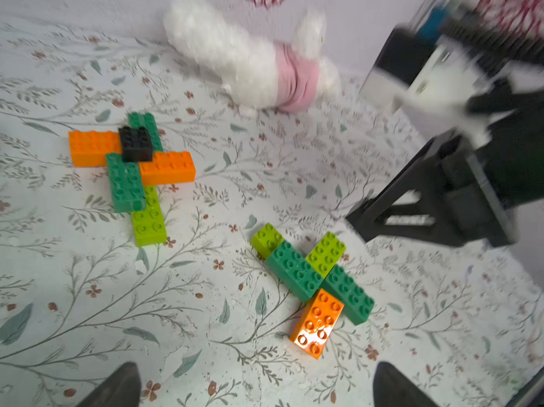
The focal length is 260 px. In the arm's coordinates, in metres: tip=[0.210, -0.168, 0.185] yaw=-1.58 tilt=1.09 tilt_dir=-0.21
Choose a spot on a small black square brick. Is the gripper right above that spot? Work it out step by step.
Small black square brick: pixel (135, 137)
Where the gripper would land: (191, 397)
Offset right in the picture ≈ -0.101 m
Offset up in the picture ≈ 0.231 m
Picture right, in the arm's axes = (cos(yaw), sin(yaw)) = (cos(-1.58), sin(-1.58)) = (-0.009, -1.000)
Picture up, in the arm's axes = (-sin(yaw), cos(yaw)) = (1.000, -0.009)
Move = offset right · picture right + offset up · picture up = -0.101 · (-0.009, -1.000) + 0.231 · (1.000, -0.009) = (0.232, 0.099) m
Goal = tip + move = (0.210, -0.168) + (0.232, 0.099) = (0.442, -0.069) m
Distance to move = √(0.232² + 0.099²) = 0.252 m
Lined up (within 0.02 m)? 0.252 ≥ 0.02, so no
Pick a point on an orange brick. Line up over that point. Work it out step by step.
Orange brick: pixel (321, 315)
Where the gripper would land: (191, 397)
Offset right in the picture ≈ 0.125 m
Offset up in the picture ≈ 0.072 m
Picture right, in the arm's axes = (cos(yaw), sin(yaw)) = (cos(-1.58), sin(-1.58)) = (-0.009, -1.000)
Picture up, in the arm's axes = (-sin(yaw), cos(yaw)) = (1.000, -0.009)
Move = offset right · picture right + offset up · picture up = 0.125 · (-0.009, -1.000) + 0.072 · (1.000, -0.009) = (0.071, -0.126) m
Goal = tip + move = (0.210, -0.168) + (0.071, -0.126) = (0.281, -0.294) m
Distance to move = √(0.071² + (-0.126)²) = 0.145 m
Already lined up (within 0.02 m)? 0.145 ≥ 0.02, so no
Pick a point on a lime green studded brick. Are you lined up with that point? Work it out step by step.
Lime green studded brick: pixel (323, 257)
Where the gripper would land: (191, 397)
Offset right in the picture ≈ 0.139 m
Offset up in the picture ≈ 0.141 m
Picture right, in the arm's axes = (cos(yaw), sin(yaw)) = (cos(-1.58), sin(-1.58)) = (-0.009, -1.000)
Picture up, in the arm's axes = (-sin(yaw), cos(yaw)) = (1.000, -0.009)
Move = offset right · picture right + offset up · picture up = 0.139 · (-0.009, -1.000) + 0.141 · (1.000, -0.009) = (0.140, -0.140) m
Goal = tip + move = (0.210, -0.168) + (0.140, -0.140) = (0.350, -0.308) m
Distance to move = √(0.140² + (-0.140)²) = 0.198 m
Lined up (within 0.02 m)? 0.198 ≥ 0.02, so no
